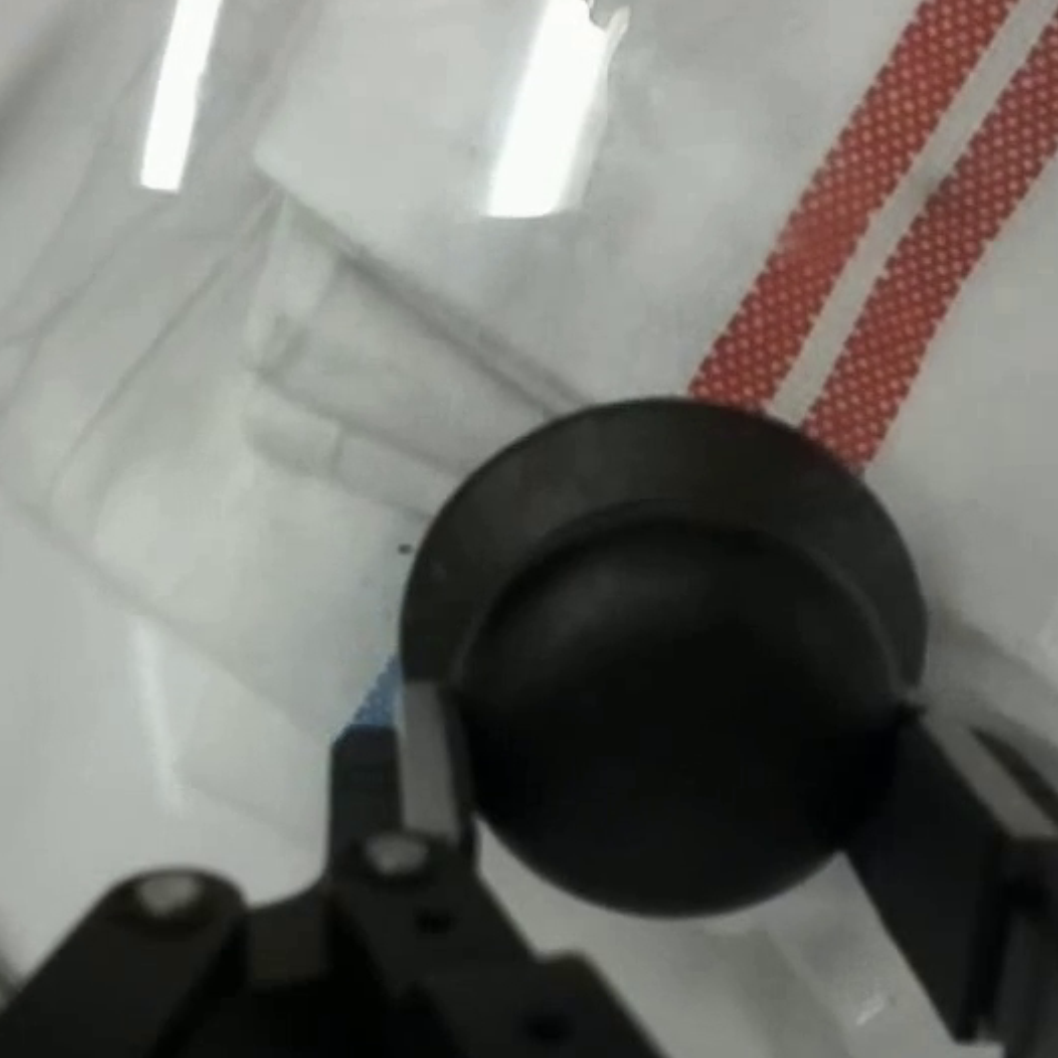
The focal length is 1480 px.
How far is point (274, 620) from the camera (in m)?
0.223
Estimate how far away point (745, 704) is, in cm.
15.5
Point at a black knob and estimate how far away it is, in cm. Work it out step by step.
Position in the image: (686, 572)
Edges: (550, 422), (803, 878)
Size in pixels = √((803 − 550)² + (878 − 422)²) = 521 px
Actual size ≈ 5.9 cm
Depth = focal length × actual size / size in pixels = 1480 × 5.9 / 521 = 16.8 cm
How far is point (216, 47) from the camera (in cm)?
21.7
